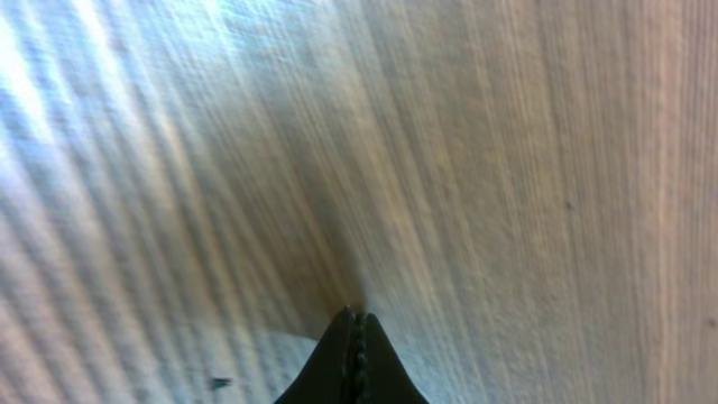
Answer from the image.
Q1. Find out if the surface at [627, 113] is farther than 50 mm from the camera
A: No B: Yes
A1. B

Q2. How long would a straight line from the surface at [237, 266] to the surface at [680, 121] be?
A: 139 mm B: 80 mm
A2. A

Q3. Could you estimate how far the surface at [680, 121] is from the camera?
A: 231 mm B: 114 mm
A3. B

Q4. how far away is the surface at [310, 25] from the camera in this shot
A: 79 mm B: 36 mm
A4. A

Q5. Please tell me the depth of the surface at [158, 343] as seen from the camera.
A: 42 mm B: 20 mm C: 87 mm
A5. C

Q6. Find the distance between the surface at [545, 189] and the camera.
A: 106 mm B: 199 mm
A6. A

